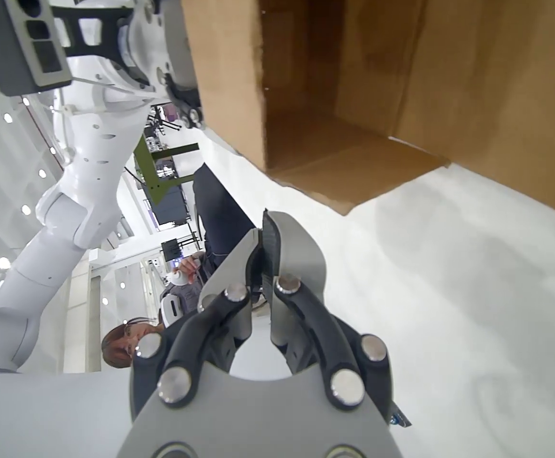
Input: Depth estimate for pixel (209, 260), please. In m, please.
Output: 0.919
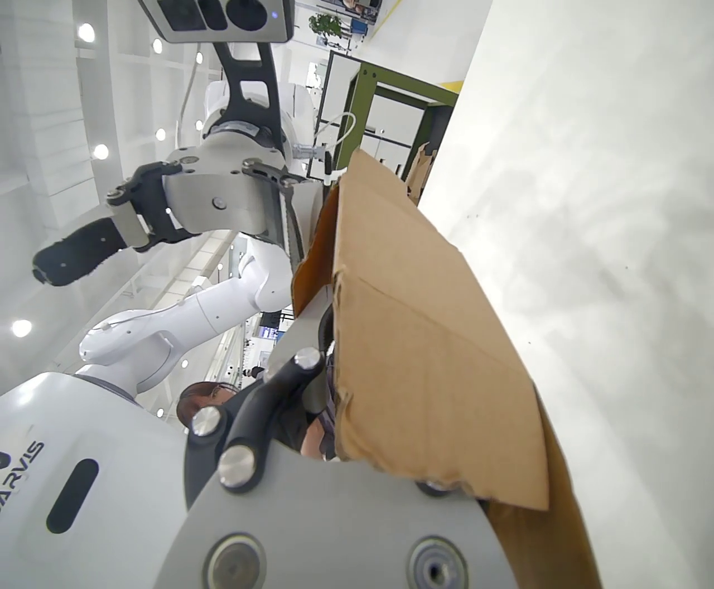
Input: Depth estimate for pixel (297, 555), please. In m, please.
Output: 0.044
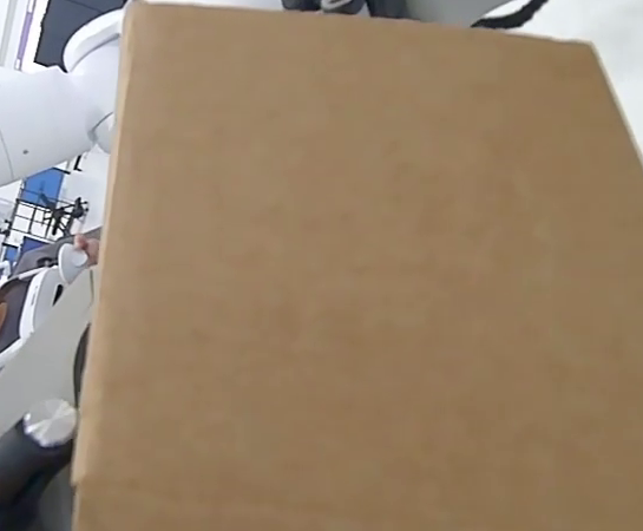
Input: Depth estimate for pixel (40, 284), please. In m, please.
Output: 0.898
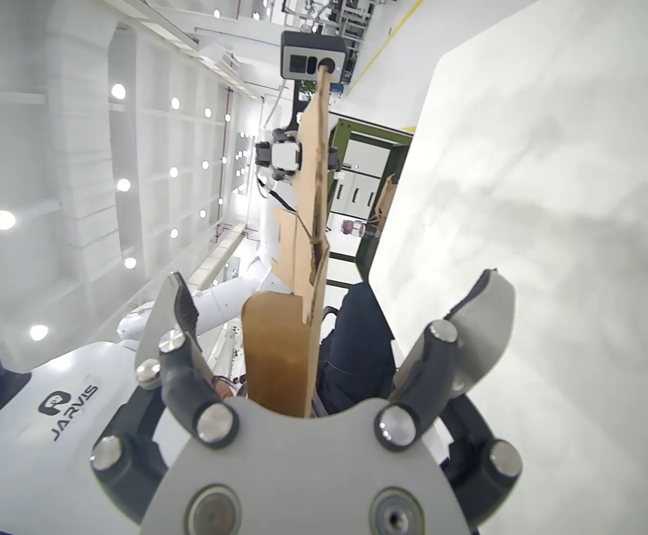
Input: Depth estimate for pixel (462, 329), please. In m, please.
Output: 0.078
